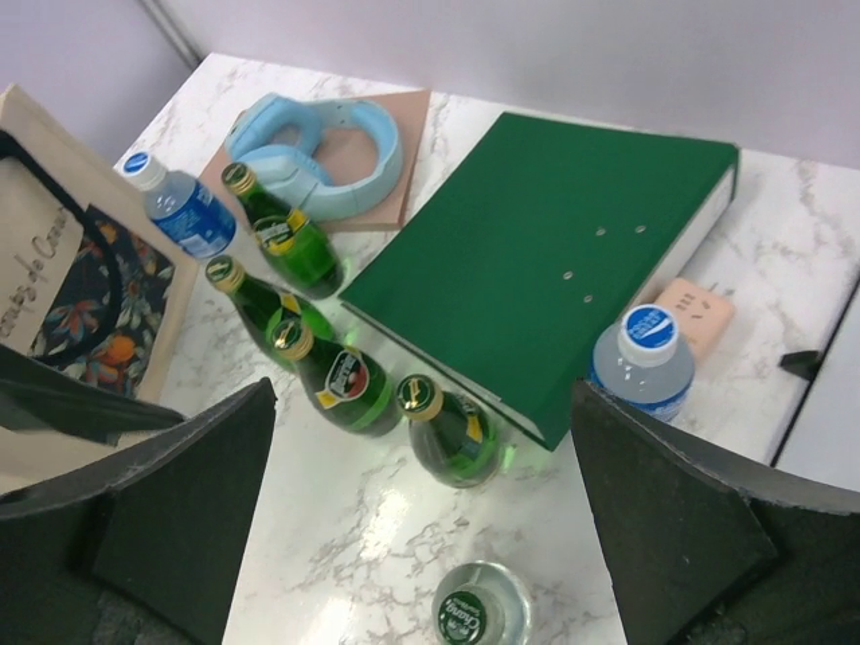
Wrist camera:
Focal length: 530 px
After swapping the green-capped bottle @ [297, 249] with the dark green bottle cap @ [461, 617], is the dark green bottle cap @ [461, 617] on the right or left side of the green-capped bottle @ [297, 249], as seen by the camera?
Left.
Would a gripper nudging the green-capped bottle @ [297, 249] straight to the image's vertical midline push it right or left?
Right.
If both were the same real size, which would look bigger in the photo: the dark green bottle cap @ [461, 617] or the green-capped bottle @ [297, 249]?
The dark green bottle cap.
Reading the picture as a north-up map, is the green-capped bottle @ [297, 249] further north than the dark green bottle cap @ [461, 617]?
Yes.
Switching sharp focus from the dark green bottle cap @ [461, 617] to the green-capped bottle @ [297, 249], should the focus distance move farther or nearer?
Farther.
